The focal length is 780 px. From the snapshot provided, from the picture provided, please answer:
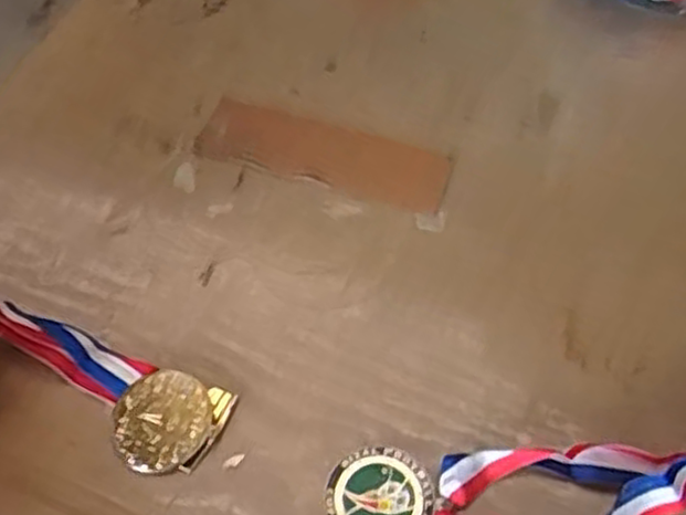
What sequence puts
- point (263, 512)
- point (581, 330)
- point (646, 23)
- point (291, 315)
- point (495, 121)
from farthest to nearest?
point (646, 23)
point (495, 121)
point (291, 315)
point (581, 330)
point (263, 512)

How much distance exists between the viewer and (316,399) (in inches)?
17.67

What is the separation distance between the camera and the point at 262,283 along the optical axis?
46.6cm

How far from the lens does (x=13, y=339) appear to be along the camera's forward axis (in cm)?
40.5

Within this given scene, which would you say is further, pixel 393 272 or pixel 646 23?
pixel 646 23

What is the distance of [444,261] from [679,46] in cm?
25.4

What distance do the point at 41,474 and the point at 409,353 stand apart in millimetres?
201

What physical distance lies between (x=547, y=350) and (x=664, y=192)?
0.132 meters

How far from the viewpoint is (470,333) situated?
0.437 metres

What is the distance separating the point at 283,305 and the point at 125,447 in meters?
0.123

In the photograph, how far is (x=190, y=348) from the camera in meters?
0.458

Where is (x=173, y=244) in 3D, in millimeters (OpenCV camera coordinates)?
(-106, -8, 477)

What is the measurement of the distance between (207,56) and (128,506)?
0.310 meters

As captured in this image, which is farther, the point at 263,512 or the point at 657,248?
the point at 657,248

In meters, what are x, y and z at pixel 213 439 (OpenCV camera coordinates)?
(-0.065, 0.089, 0.391)

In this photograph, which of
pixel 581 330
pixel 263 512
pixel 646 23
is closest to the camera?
pixel 263 512

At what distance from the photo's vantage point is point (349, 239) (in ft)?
1.528

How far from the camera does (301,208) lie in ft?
1.548

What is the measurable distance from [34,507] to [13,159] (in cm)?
23.4

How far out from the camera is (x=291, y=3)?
56.4 cm

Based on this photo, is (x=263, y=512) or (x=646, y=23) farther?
(x=646, y=23)

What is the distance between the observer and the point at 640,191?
1.569 ft

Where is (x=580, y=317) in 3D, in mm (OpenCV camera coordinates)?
(120, 30, 420)
